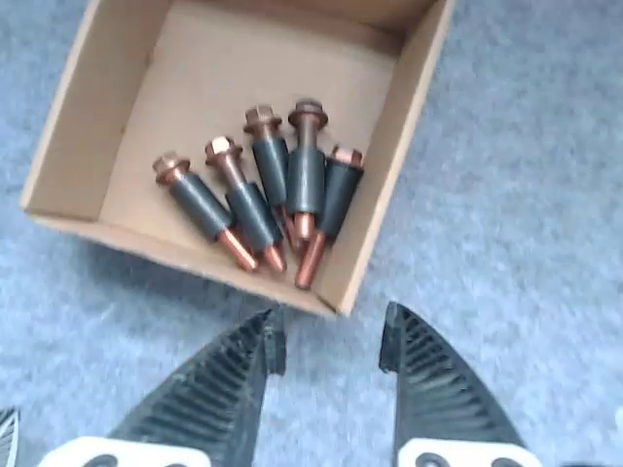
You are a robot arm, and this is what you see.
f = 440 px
1. How far does the spot at 58,270 lie from the point of view of this shot? (in millimeters) Just the number.
241
2. What distance separates the spot at 364,377 from the camera? (in millimeters) Just the number.
228
3. The spot at 33,183 and the spot at 474,327: which one is nearer to the camera?
spot at 33,183
4. Kindly provide the distance between the spot at 135,201 and the spot at 33,183. (in millimeters) Just the number.
54
5. I'm wondering how far the spot at 496,229 is from the spot at 58,270. (in millimeters) Just the number.
236
